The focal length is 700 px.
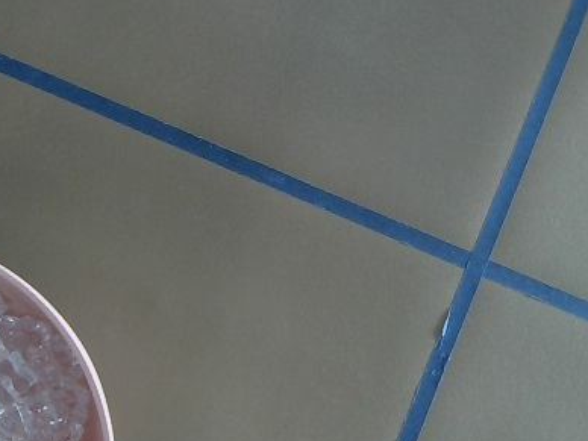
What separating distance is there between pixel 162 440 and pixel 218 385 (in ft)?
0.136

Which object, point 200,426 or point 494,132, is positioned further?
point 494,132

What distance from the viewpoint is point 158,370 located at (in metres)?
0.376

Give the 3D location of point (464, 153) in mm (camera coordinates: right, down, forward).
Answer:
(95, -38, 400)

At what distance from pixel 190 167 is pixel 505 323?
194 mm

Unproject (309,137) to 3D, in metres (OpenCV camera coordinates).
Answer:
(0.009, -0.047, 0.393)

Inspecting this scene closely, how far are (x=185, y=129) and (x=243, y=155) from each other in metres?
0.035

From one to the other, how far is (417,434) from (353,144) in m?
0.162

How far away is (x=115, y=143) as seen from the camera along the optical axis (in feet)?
1.257

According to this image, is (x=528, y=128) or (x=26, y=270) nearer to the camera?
(x=26, y=270)

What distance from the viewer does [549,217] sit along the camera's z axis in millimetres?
402

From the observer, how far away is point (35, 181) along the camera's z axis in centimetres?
37.8

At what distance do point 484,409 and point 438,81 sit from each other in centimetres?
18.4

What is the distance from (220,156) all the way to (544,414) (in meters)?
0.227

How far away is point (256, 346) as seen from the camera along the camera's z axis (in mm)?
382

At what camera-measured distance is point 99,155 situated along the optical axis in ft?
1.253

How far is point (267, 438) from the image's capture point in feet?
1.242

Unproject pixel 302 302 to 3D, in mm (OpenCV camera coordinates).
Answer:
(4, 45, 386)

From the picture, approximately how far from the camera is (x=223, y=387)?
379 mm

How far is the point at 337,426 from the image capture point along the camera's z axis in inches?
15.06

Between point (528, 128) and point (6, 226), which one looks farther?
point (528, 128)
